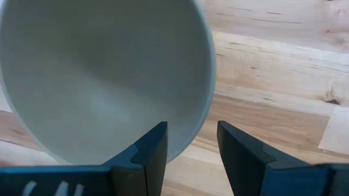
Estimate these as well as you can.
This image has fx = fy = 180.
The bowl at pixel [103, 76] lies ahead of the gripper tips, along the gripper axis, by eight centimetres.
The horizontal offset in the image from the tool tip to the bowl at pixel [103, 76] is eight centimetres left.
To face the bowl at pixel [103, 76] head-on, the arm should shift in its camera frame up.
